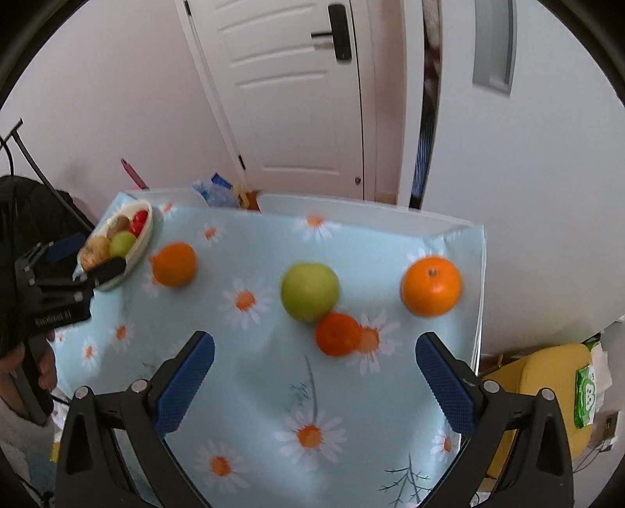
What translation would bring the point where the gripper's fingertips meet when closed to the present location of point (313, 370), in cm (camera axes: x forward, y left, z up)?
(7.2, 0.1, -5.7)

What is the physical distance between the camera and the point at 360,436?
0.161m

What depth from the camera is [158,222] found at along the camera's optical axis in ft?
1.188

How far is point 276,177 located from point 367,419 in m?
1.440

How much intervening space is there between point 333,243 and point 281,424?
19.9 cm

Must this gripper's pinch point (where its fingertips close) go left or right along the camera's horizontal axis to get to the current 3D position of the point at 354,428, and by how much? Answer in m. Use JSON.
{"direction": "right", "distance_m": 0.034}

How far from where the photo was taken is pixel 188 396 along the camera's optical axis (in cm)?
7.5

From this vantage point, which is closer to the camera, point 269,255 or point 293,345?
point 293,345

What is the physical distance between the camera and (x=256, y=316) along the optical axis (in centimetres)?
23.9

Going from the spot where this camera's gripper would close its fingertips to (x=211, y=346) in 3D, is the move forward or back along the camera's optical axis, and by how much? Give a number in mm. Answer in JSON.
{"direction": "back", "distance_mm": 26}

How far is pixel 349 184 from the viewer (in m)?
1.282

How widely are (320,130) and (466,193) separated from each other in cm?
98.1

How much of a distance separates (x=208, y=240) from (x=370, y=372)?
26.3 cm

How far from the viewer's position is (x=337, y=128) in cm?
100.4

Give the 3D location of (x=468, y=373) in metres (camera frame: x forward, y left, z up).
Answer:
(0.069, -0.058, -0.040)

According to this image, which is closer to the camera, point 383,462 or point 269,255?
point 383,462

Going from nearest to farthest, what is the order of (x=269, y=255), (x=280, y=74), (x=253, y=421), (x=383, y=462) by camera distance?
(x=383, y=462), (x=253, y=421), (x=269, y=255), (x=280, y=74)

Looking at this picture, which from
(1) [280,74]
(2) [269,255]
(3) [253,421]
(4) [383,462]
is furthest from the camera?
(1) [280,74]

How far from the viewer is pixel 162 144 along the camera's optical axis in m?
0.843

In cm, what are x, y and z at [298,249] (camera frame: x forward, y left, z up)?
(27.8, 1.7, 2.0)

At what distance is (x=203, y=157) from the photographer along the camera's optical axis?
1.125 m

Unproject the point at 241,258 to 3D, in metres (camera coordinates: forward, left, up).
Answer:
(0.284, 0.088, 0.010)

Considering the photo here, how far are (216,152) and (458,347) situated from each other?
1.449 meters

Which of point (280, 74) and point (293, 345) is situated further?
point (280, 74)

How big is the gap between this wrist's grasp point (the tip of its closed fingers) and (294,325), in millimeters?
103

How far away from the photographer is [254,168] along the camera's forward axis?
1388 mm

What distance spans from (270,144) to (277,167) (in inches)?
6.45
